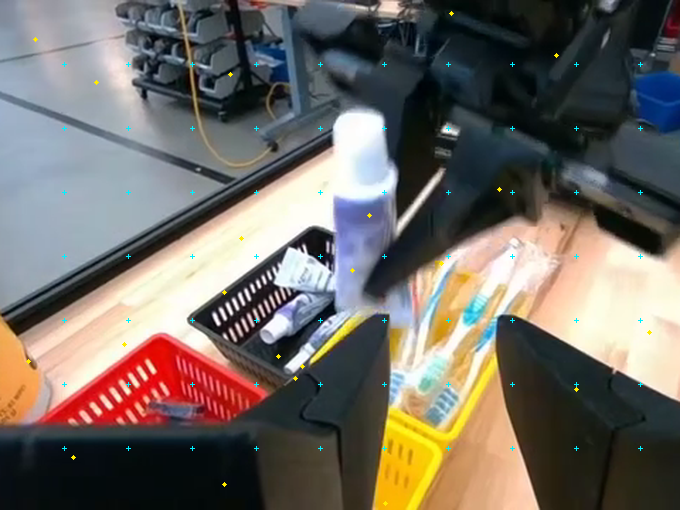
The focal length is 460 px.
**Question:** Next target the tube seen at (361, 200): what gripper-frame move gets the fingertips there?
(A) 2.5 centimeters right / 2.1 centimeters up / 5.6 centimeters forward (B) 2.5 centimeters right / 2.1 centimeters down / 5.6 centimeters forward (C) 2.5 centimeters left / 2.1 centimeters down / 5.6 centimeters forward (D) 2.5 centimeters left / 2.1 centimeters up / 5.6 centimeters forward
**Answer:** D

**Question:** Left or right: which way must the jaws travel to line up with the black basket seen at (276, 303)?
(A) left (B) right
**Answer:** A

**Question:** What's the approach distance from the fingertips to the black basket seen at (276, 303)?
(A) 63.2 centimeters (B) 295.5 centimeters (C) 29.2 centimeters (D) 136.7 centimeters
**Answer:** C

